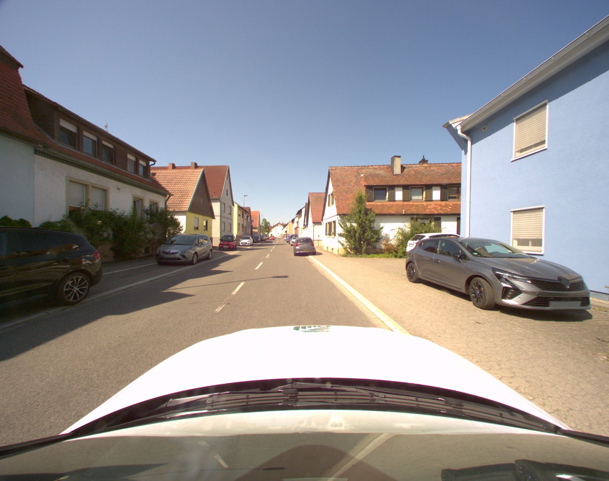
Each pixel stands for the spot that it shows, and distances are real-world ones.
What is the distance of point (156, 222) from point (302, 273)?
428 inches

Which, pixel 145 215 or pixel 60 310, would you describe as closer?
pixel 60 310

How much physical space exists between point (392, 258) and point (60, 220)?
16280mm

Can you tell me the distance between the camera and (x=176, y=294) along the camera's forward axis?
5.94 metres

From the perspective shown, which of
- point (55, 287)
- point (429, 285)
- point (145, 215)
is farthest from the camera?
point (145, 215)

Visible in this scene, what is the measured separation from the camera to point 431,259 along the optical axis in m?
6.18

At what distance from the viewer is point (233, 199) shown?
127 feet

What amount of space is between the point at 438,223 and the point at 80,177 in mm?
20026

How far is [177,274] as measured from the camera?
30.2 ft

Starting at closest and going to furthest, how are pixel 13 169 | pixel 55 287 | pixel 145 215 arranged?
pixel 55 287, pixel 13 169, pixel 145 215

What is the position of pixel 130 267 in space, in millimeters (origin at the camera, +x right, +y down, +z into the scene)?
(-7900, 1243, 10080)

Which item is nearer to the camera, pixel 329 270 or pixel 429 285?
pixel 429 285

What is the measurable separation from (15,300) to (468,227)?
12.3 m

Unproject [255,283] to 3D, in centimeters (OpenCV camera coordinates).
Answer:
(-173, 140, 732)

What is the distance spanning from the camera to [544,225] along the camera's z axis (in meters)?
6.01

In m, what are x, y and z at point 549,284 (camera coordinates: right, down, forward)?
(4.17, 0.77, 3.94)

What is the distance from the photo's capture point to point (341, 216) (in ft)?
55.8

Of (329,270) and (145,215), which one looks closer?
(329,270)

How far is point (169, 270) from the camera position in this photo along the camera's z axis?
32.3 ft

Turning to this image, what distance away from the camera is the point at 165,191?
648 inches

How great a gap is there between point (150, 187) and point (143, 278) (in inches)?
355

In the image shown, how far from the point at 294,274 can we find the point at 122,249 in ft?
31.6

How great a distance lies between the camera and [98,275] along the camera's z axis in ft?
18.8
